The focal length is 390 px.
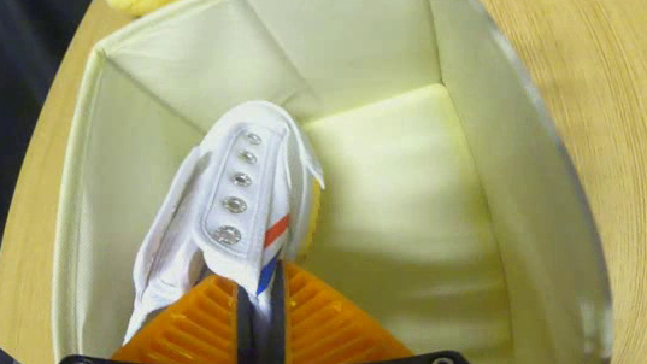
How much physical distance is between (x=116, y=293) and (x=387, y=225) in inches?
6.85

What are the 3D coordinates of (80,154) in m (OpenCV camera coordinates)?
(-0.109, -0.010, 0.154)

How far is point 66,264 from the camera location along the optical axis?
5.42 inches

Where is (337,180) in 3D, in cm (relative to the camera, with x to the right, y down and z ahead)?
(1.0, -0.1, 28.3)

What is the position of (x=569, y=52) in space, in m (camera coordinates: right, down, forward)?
(0.207, -0.105, 0.263)

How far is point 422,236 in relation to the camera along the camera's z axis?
0.840 ft

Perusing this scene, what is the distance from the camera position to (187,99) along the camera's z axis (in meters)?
0.228

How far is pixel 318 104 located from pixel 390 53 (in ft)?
0.219

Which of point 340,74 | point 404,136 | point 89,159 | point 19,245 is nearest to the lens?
point 89,159

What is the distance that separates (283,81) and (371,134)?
8.2 cm

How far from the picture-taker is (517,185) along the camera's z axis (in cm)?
16.1

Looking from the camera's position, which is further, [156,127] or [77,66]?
[77,66]

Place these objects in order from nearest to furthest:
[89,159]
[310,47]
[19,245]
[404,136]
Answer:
[89,159], [310,47], [404,136], [19,245]

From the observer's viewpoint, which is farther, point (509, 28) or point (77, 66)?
point (77, 66)

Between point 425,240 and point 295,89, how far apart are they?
141 mm

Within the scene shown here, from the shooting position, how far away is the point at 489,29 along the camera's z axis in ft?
0.395

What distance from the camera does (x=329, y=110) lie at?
0.279 m

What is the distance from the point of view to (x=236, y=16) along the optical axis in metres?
0.173

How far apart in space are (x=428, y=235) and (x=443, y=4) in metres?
0.163

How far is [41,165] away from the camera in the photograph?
434 mm

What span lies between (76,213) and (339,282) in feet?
0.583

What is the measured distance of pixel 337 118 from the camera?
28.8cm

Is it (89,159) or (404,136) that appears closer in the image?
(89,159)
